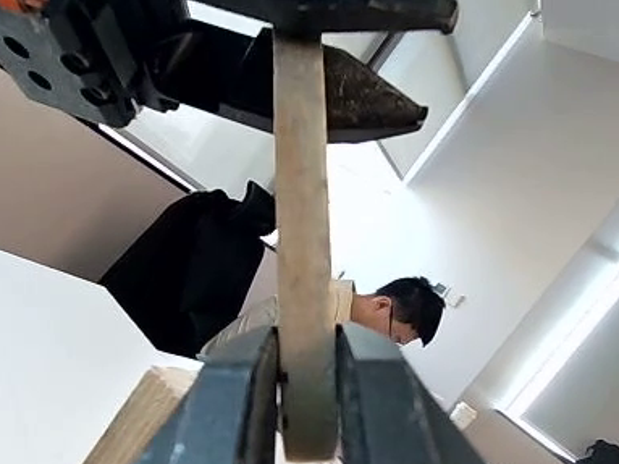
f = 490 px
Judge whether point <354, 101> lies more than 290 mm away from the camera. nope
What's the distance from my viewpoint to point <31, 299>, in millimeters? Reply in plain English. From where the picture was taken, point <31, 299> is about 710 mm away.
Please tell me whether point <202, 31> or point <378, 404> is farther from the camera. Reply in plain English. In this photo, of point <202, 31> and point <378, 404>, the more distant one is point <202, 31>.
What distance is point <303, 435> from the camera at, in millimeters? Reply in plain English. Point <303, 435> sits 96 mm from the camera.
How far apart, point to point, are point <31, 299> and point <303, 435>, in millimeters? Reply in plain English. Point <31, 299> and point <303, 435> are 734 mm apart.
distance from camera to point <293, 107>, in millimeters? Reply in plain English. Relative to the camera, point <293, 107> sits at a depth of 119 mm.
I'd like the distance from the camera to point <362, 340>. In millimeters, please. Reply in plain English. The camera sees point <362, 340> at a depth of 89 mm.
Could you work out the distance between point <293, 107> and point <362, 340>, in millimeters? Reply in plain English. The 3D distance between point <293, 107> and point <362, 340> comes to 58 mm.
